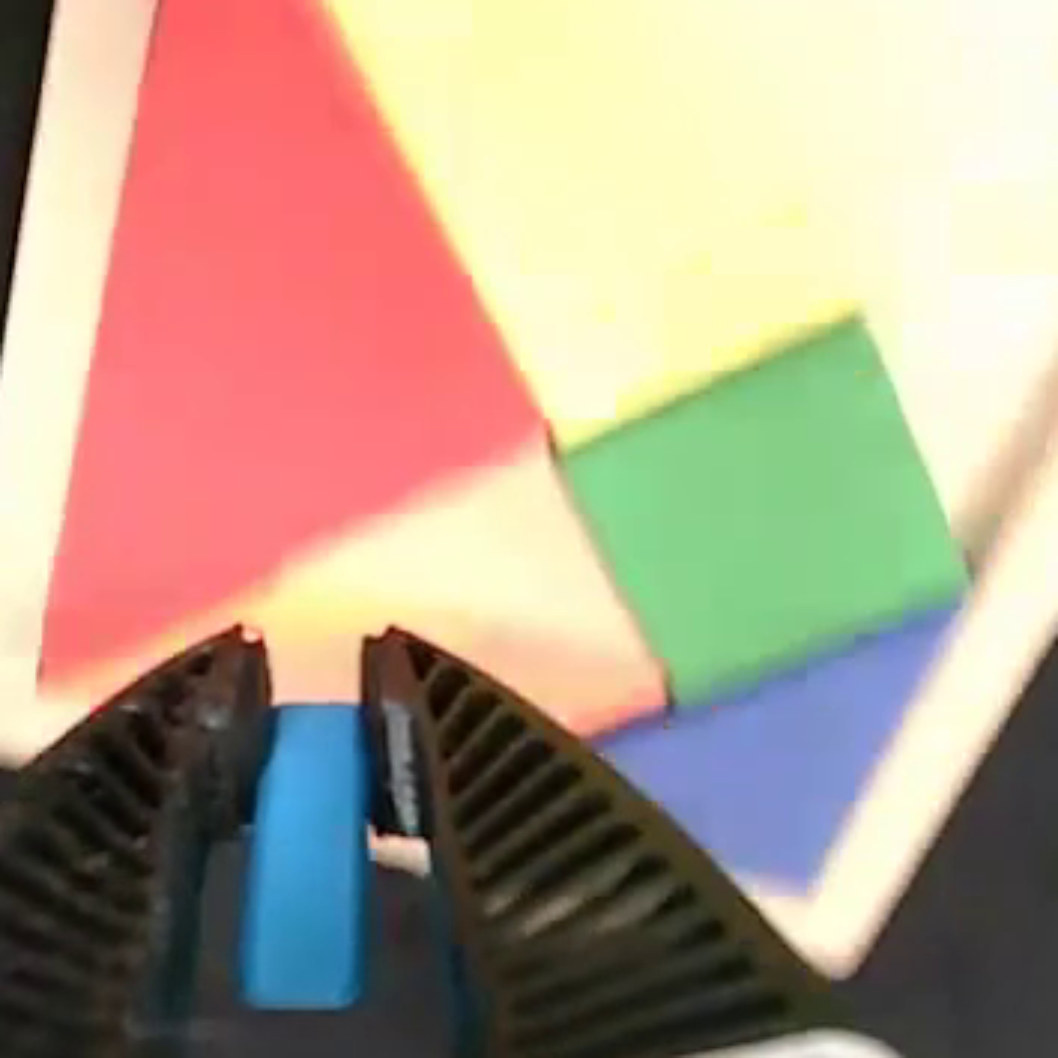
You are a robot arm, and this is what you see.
Q1. The green square at <766, 521> — how wide is it in reality (millimeters)? Answer in a sentence.
A1. I'd estimate 36 mm.

